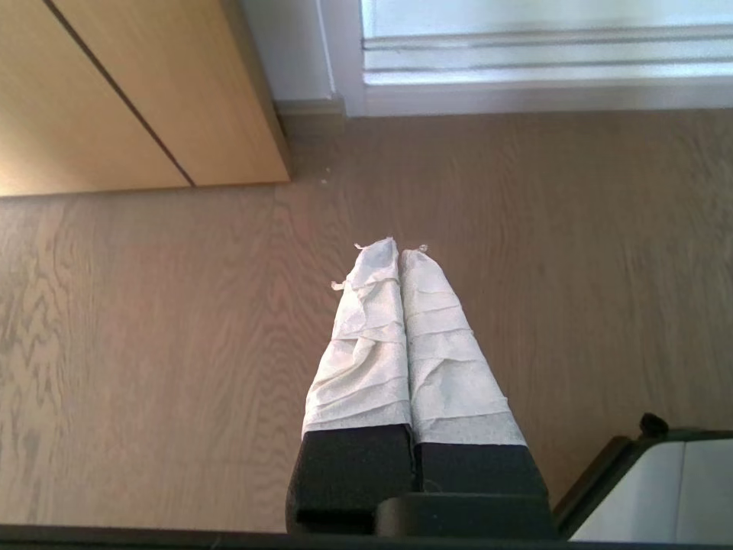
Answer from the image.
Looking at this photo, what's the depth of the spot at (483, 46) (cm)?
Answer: 80.6 centimetres, roughly.
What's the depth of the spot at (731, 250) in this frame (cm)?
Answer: Its depth is about 76.6 centimetres.
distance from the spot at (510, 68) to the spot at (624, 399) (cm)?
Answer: It comes to 52.4 centimetres.
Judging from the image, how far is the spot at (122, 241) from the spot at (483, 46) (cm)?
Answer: approx 66.6 centimetres
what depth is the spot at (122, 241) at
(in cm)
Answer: 80.2 centimetres.
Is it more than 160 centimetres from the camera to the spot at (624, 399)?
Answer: nope
